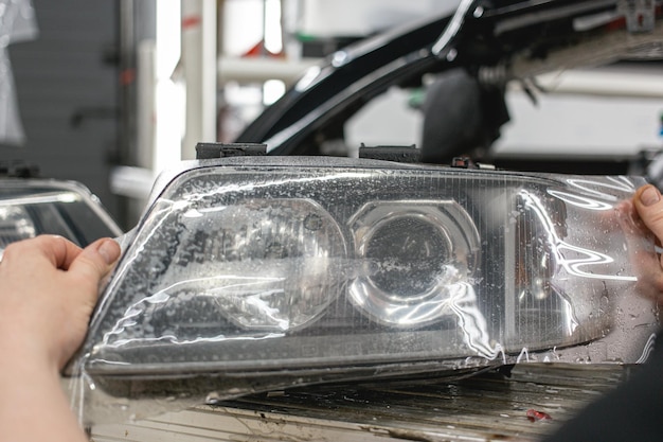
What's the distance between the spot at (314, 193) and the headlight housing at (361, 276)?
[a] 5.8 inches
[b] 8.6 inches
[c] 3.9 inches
c
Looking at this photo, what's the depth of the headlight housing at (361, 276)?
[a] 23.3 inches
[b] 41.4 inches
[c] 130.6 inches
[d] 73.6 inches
b
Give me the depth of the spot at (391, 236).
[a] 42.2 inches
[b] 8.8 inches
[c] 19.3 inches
a
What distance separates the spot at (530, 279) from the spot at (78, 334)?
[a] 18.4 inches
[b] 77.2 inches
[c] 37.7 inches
a
